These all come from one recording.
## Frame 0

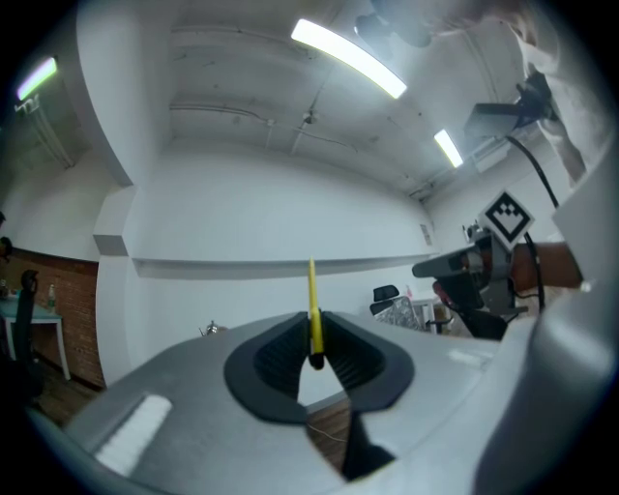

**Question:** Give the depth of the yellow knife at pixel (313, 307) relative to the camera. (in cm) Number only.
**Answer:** 12

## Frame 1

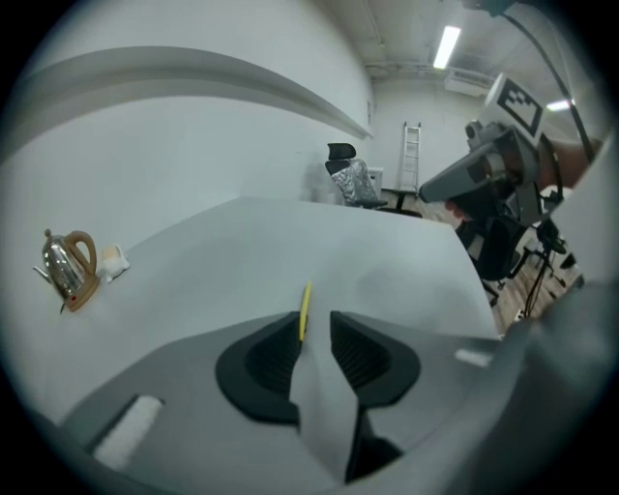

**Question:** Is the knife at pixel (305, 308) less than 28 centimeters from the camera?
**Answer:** Yes.

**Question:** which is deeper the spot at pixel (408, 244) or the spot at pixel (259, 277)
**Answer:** spot at pixel (408, 244)

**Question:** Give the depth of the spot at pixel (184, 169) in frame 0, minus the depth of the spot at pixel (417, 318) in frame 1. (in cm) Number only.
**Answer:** 98

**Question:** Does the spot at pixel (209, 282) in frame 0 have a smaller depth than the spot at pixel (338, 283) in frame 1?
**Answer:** No.

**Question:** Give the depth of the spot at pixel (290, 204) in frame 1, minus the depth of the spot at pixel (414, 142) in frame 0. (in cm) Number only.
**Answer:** -141

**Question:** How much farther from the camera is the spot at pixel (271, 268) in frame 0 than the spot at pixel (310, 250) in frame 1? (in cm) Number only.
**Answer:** 109

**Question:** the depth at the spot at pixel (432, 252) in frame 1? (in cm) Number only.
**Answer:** 24

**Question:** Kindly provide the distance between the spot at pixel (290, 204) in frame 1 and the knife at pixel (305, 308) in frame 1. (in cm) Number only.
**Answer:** 45

